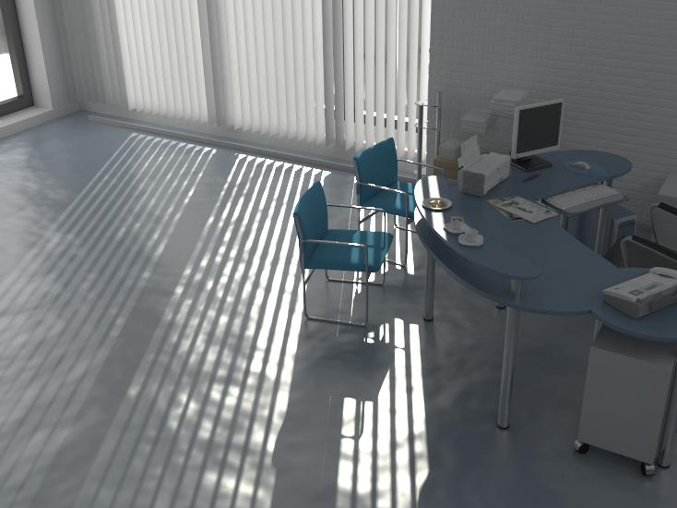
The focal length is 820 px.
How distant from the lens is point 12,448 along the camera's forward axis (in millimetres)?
4041

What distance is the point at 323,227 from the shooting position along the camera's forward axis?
5164mm

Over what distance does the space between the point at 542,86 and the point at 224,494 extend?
3.85 meters

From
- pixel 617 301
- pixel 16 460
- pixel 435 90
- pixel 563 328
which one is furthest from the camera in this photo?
pixel 435 90

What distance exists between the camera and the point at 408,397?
4.32m

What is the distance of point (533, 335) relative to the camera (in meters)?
4.81

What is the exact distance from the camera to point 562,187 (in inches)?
191

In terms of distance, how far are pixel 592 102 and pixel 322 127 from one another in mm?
2473

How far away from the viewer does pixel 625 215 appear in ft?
17.3

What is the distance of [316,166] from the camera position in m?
7.29

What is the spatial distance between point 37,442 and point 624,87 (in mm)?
4405

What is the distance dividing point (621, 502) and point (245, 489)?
1680 mm

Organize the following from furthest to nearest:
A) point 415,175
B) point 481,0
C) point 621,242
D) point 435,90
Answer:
1. point 415,175
2. point 435,90
3. point 481,0
4. point 621,242

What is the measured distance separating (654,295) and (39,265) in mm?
4069

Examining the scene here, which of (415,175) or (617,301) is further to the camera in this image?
(415,175)

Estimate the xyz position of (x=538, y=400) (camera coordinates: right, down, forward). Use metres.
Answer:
(1.05, 0.77, 4.27)

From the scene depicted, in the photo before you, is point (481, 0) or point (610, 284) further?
point (481, 0)

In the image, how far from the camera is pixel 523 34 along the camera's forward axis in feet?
19.5

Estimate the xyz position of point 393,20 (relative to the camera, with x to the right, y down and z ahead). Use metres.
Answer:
(0.44, -1.88, 6.55)

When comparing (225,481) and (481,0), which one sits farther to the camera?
(481,0)

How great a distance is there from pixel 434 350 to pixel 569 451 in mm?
1034

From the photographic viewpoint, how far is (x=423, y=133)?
6829 millimetres

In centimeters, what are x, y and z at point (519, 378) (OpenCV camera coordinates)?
(99, 68, 444)
